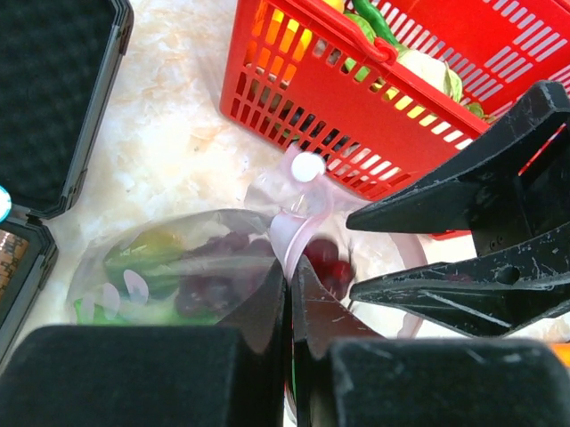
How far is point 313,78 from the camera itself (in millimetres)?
390

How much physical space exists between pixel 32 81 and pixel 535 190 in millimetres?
388

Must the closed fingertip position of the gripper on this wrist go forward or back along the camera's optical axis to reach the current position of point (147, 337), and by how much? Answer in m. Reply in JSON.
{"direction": "back", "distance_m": 0.115}

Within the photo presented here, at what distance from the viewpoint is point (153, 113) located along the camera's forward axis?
1.608 feet

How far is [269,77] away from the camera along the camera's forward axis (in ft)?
1.376

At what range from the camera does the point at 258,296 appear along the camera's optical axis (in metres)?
0.102

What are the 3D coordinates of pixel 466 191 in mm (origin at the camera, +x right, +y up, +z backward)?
(96, 11, -201)

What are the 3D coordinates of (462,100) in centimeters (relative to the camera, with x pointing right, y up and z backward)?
(30.7, 19.6, -65.6)

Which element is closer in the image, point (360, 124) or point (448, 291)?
point (448, 291)

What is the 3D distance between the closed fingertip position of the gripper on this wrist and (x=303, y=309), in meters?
0.056

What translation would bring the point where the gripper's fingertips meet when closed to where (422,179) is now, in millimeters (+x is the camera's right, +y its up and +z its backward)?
(71, 38, -57)

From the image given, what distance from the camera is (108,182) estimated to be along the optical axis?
439 mm

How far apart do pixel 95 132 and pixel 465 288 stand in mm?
341

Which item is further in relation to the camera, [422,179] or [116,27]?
[116,27]

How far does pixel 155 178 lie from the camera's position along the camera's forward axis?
1.513 feet

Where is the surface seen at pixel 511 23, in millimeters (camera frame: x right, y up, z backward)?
(323, 271, -537)

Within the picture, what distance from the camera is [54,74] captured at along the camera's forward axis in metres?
0.336

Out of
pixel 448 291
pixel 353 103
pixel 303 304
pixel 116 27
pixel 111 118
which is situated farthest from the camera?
pixel 111 118

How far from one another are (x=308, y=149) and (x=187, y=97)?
17.7 centimetres

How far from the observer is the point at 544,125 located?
6.43 inches

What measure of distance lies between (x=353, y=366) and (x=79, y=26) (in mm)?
385

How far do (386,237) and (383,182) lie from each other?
96 millimetres

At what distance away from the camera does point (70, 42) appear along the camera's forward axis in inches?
12.99

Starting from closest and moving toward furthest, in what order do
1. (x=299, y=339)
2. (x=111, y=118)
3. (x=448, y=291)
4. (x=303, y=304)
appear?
(x=299, y=339) < (x=303, y=304) < (x=448, y=291) < (x=111, y=118)

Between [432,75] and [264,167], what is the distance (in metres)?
0.278

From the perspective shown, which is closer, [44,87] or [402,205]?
[402,205]

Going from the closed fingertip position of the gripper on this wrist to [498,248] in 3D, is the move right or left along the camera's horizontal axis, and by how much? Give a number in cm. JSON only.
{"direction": "right", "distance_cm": 11.4}
